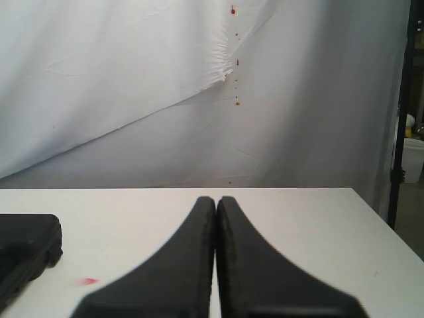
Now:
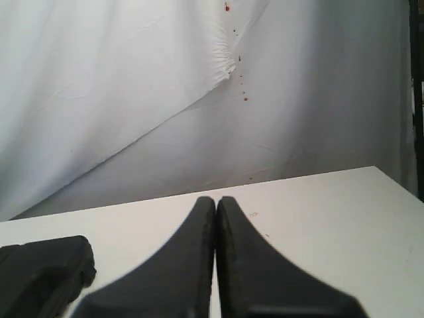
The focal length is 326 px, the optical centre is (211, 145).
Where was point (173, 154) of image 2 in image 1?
[157, 146]
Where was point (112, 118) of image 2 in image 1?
[100, 100]
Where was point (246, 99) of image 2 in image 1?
[237, 103]
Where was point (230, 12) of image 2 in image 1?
[235, 16]
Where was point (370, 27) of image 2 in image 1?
[367, 54]
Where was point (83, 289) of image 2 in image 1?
[47, 269]
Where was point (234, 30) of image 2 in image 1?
[236, 34]
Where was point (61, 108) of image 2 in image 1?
[50, 82]
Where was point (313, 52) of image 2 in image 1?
[310, 69]
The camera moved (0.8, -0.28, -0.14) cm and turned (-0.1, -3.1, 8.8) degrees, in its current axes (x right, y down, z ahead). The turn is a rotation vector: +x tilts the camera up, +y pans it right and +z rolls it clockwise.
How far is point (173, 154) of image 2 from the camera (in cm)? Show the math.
In image 1: (157, 146)
Lens distortion: small
With the camera's turn undone = (157, 146) rotated by (0.1, 3.1, -8.8) degrees = (176, 152)
Shift in x = 176 - 173 = 3 px, too small to triangulate
Depth by eye ~ 100.1 cm
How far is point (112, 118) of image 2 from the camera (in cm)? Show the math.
In image 1: (100, 100)
Lens distortion: small
With the camera's turn undone = (100, 100) rotated by (0.1, 3.1, -8.8) degrees = (114, 116)
Shift in x = 114 - 112 = 2 px, too small to triangulate
Depth by eye ~ 95.4 cm
